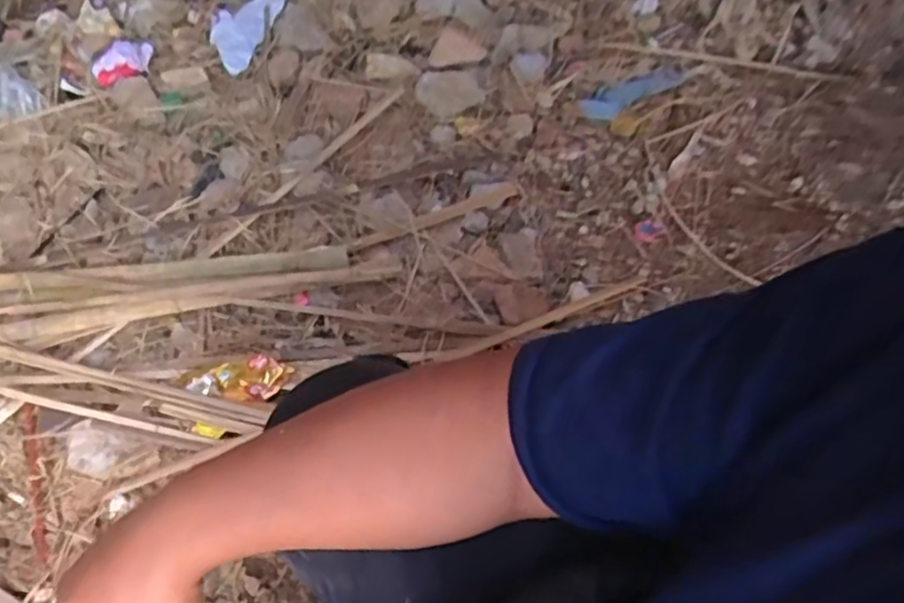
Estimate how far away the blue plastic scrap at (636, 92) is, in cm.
112.6
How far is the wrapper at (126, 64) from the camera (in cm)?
115.9
